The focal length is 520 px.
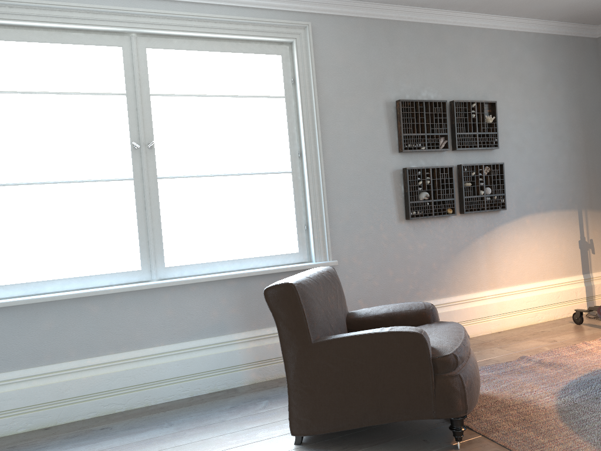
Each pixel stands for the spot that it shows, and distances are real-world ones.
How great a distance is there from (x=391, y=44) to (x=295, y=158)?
128 centimetres

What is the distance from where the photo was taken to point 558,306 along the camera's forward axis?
476 cm

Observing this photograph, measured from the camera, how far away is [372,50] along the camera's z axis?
13.6 ft

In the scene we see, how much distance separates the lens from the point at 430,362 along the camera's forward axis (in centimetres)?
228

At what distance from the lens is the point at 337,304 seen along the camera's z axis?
115 inches

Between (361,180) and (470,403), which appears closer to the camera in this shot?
(470,403)

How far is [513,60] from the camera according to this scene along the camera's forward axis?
4719 mm

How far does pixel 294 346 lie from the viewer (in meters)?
2.47

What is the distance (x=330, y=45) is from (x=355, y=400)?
2.70 m

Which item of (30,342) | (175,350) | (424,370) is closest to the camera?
(424,370)

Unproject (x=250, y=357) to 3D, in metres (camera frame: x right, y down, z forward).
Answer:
(-0.35, 0.94, 3.59)

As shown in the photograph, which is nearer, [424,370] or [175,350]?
[424,370]

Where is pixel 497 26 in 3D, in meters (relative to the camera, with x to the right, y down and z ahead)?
(1.76, -1.74, 4.63)

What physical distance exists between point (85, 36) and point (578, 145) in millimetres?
4399

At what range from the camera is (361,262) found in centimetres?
401

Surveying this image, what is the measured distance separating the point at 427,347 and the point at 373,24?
2.82 metres

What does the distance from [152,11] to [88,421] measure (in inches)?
103

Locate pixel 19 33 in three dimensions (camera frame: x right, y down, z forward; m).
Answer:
(-1.72, -1.15, 3.18)

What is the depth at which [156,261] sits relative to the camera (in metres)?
3.45

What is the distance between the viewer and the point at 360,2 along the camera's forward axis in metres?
4.01

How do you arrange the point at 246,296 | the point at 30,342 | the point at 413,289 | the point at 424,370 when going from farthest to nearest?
the point at 413,289 → the point at 246,296 → the point at 30,342 → the point at 424,370

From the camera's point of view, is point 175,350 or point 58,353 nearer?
point 58,353

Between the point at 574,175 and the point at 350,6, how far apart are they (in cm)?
271
